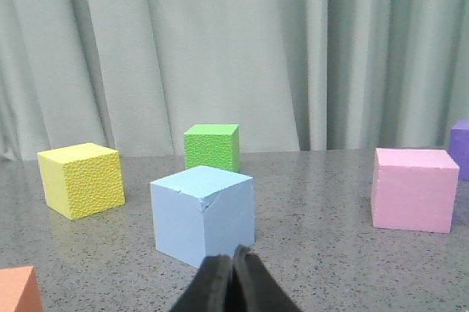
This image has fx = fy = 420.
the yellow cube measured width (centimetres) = 8.4
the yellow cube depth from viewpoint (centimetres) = 41.1
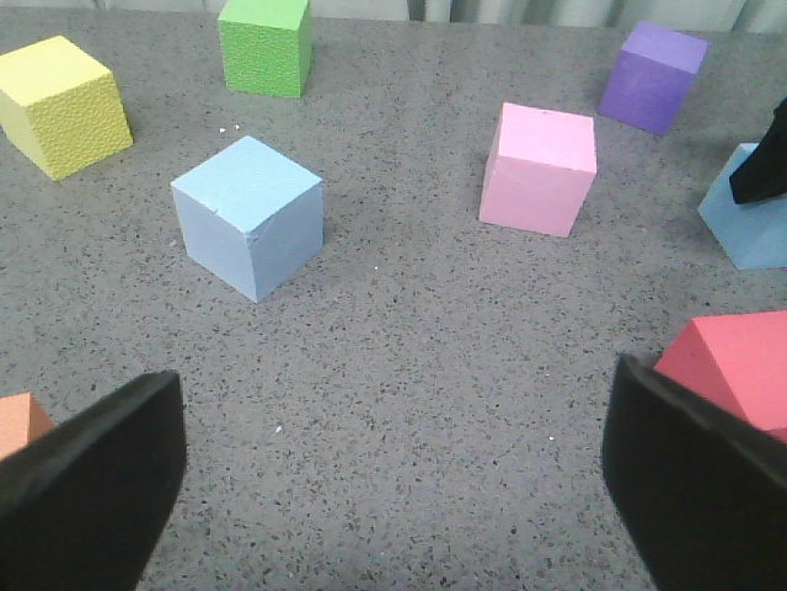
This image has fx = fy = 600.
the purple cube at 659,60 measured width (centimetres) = 5.9
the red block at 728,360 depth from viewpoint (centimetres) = 28.8
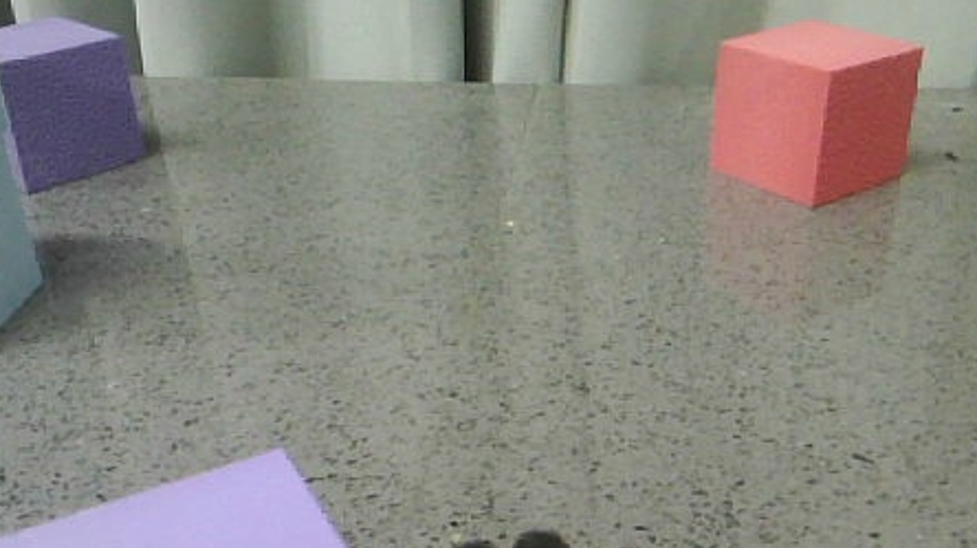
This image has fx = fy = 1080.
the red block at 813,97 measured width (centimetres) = 8.3
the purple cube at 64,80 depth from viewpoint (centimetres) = 48.6
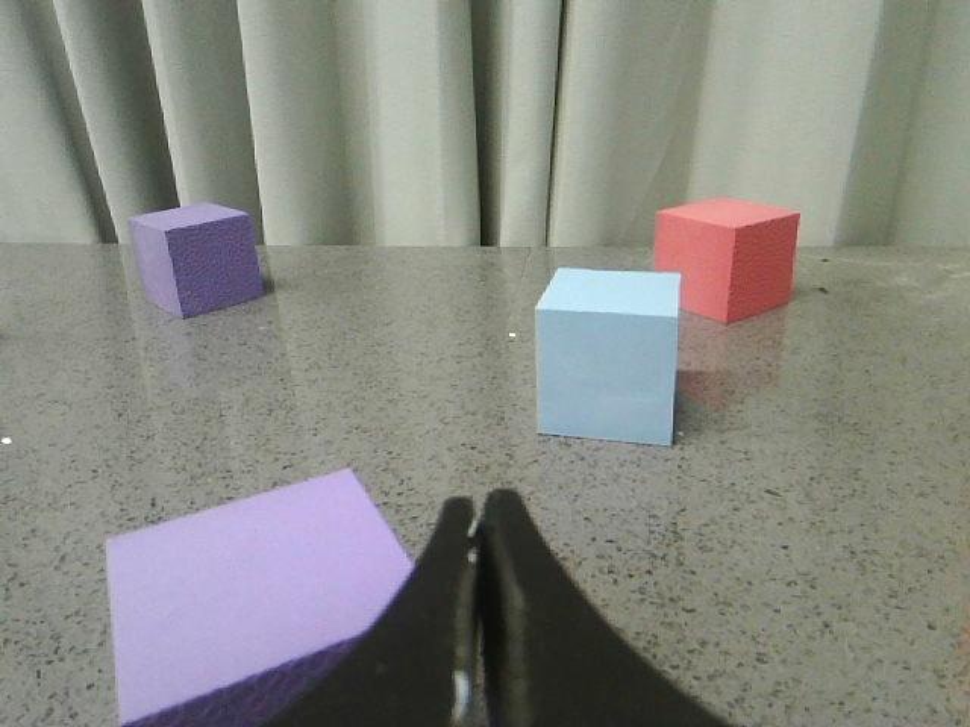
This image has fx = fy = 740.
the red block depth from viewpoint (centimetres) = 43.7
